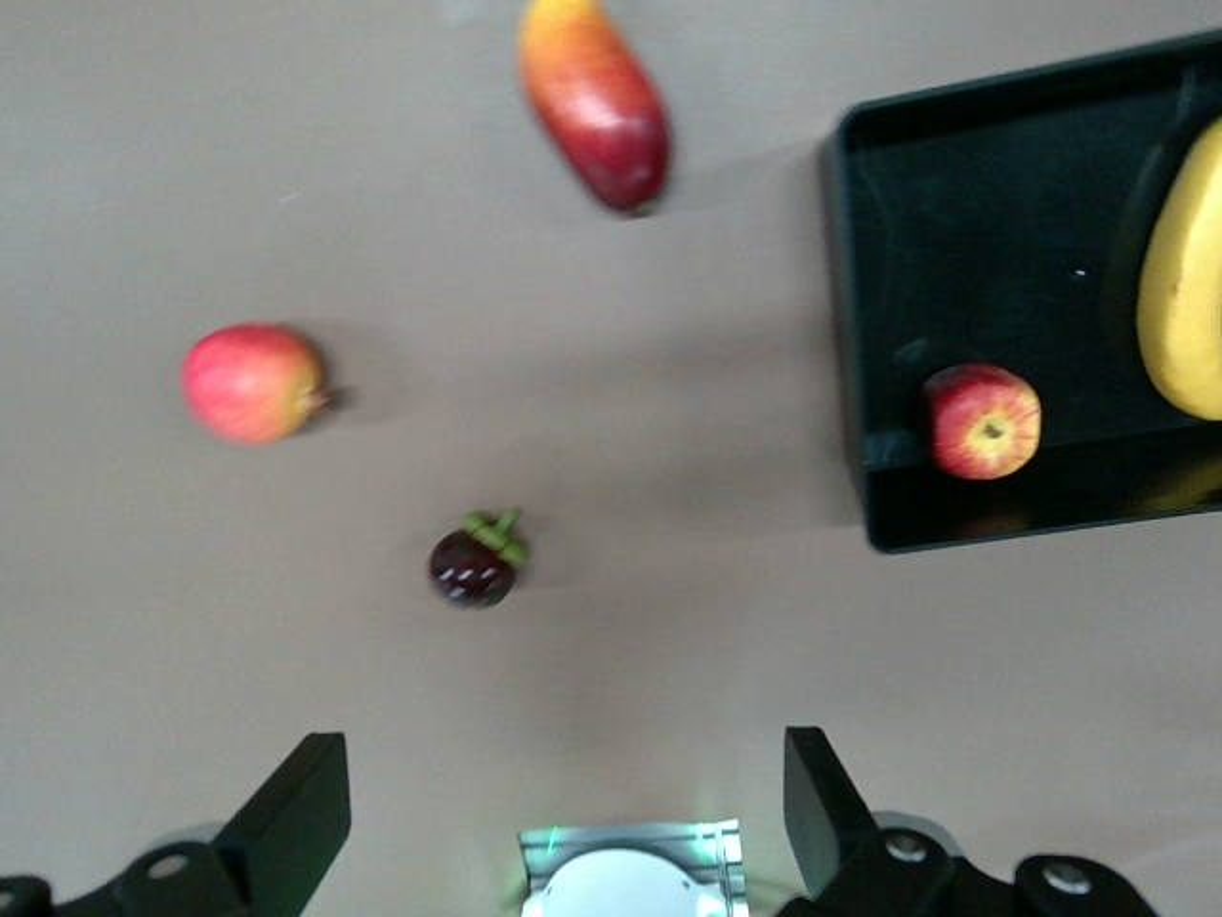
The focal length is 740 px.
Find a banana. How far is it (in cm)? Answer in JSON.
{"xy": [1180, 268], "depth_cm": 42.1}
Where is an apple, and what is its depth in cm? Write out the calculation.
Location: (986, 415)
Opposite edges: (982, 363), (982, 478)
Apparent size = 478 - 363 = 115 px
Real size ≈ 6.9 cm
Depth = focal length × real size / apparent size = 740 × 6.9 / 115 = 44.4 cm
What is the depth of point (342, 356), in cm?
50.5
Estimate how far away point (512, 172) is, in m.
0.454
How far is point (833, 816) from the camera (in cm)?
11.5
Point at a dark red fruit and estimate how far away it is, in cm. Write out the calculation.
Location: (478, 558)
Opposite edges: (430, 563), (523, 558)
Apparent size = √((523 - 430)² + (563 - 558)²) = 93 px
Real size ≈ 6.4 cm
Depth = focal length × real size / apparent size = 740 × 6.4 / 93 = 50.9 cm
